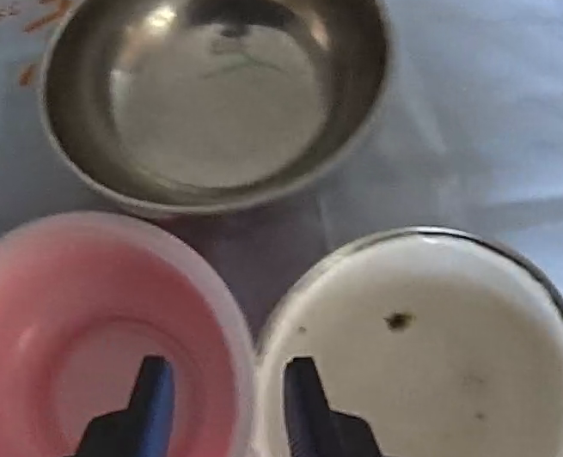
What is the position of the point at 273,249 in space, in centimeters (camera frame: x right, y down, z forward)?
(-0.3, 0.8, 20.7)

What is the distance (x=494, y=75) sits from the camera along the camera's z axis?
0.231m

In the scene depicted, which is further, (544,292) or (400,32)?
(400,32)

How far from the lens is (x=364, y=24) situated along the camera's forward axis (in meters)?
0.178

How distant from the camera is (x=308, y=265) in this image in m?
0.204

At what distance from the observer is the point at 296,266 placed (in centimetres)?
20.4

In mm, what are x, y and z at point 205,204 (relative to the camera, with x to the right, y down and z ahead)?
(-22, -7, 156)

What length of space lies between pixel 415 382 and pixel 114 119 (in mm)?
152

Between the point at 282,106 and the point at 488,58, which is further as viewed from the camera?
the point at 488,58

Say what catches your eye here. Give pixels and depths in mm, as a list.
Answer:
- white bowl (429,368): 187 mm
- table (498,15): 244 mm
- pink bowl (76,359): 188 mm
- steel bowl (214,76): 204 mm

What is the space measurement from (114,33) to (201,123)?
0.054m

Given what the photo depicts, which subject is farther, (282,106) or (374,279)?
(282,106)

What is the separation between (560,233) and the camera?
202 millimetres

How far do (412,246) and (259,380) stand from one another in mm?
60

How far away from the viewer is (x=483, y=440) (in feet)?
0.576

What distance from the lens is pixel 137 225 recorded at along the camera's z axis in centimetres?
16.1

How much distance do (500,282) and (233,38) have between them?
13.8cm

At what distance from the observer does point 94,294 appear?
180mm
